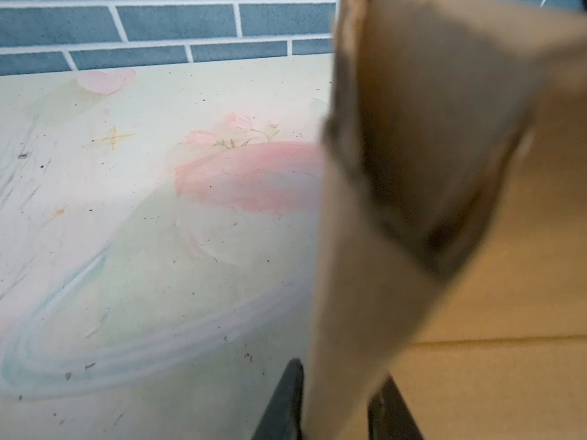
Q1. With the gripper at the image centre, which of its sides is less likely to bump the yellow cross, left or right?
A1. Right

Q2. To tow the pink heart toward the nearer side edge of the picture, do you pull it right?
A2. No

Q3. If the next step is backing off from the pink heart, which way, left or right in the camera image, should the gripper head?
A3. Right

